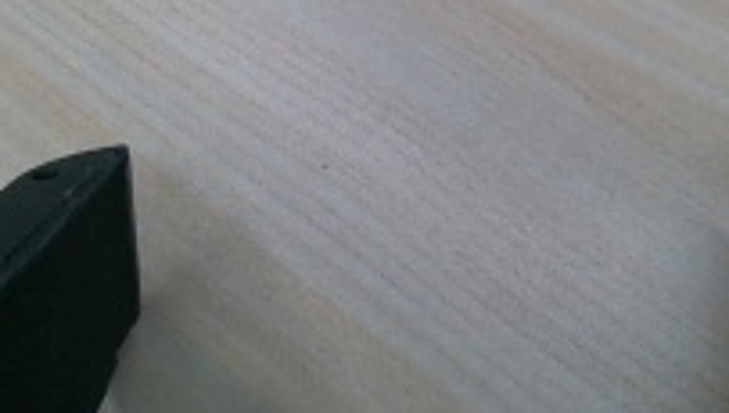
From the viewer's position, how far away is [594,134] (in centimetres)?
11.4

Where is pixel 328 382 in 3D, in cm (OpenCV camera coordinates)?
(-0.4, 2.2, 10.1)

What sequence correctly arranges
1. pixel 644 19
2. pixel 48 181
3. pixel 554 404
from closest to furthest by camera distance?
pixel 48 181 → pixel 554 404 → pixel 644 19

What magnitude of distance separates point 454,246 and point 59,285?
54 mm

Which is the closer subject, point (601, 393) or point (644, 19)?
point (601, 393)

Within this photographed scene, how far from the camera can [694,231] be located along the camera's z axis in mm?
108

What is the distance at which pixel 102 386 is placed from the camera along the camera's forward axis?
0.088m

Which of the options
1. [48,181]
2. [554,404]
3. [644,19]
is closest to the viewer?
[48,181]

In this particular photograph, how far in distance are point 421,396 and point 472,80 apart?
0.047 m

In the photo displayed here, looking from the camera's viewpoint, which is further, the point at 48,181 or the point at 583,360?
the point at 583,360

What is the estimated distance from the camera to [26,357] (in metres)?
0.067

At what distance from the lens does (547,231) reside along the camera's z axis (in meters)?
0.108

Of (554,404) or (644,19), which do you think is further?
(644,19)

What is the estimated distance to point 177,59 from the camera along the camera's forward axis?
120 mm

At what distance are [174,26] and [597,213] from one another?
0.232 feet

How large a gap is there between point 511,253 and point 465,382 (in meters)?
0.019

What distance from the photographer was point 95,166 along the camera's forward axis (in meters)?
0.080

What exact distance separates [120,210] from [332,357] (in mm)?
35

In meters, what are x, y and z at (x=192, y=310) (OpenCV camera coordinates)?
(-0.023, 0.013, 0.105)

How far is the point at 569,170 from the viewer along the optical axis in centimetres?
11.2

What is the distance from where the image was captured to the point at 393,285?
0.347 feet

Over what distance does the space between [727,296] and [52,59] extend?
104mm

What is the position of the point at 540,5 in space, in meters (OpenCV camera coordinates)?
(0.028, -0.032, 0.123)
